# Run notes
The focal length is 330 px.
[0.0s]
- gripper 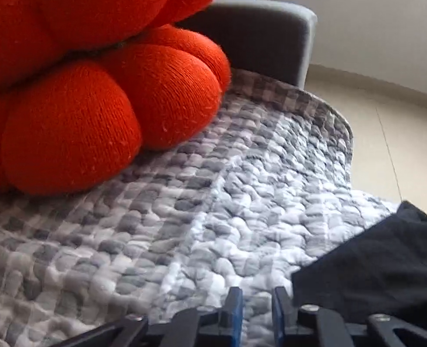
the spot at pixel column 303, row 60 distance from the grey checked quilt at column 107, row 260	0.402 metres.
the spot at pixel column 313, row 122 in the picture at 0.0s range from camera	0.487 metres.
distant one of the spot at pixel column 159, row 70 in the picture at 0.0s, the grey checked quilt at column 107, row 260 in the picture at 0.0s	The spot at pixel column 159, row 70 in the picture at 0.0s.
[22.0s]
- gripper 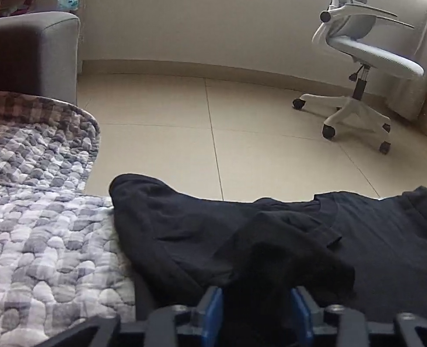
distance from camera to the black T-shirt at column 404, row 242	0.270 metres.
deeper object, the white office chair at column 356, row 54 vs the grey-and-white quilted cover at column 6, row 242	The white office chair.
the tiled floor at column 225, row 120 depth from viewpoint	1.522 metres.
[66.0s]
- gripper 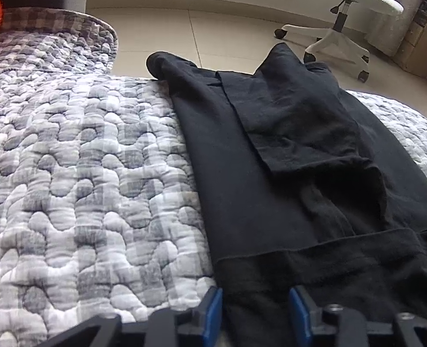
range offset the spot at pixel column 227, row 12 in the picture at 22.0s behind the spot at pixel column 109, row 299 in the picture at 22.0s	1.647 metres.
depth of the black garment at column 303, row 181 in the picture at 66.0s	0.231 metres.
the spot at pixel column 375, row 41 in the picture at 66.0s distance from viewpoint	2.037 metres.
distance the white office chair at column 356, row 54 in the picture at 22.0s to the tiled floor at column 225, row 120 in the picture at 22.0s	0.696 metres.
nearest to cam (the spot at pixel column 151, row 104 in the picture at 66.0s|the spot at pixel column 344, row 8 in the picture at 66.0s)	The spot at pixel column 151, row 104 in the picture at 66.0s.
